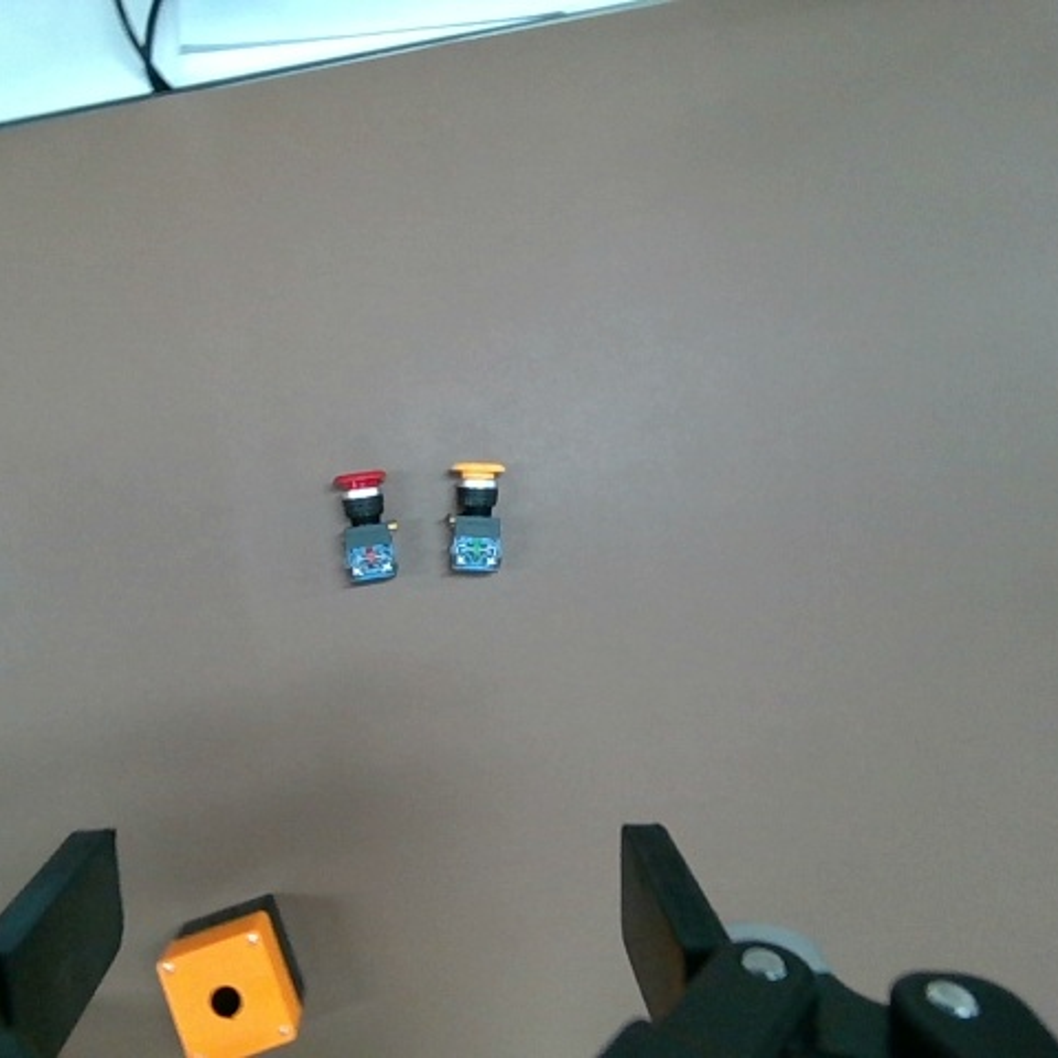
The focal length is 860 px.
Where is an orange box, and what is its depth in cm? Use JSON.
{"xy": [228, 970], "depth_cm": 56.3}
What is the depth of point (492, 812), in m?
0.628
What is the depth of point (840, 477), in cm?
63.4
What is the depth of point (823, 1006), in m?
0.100
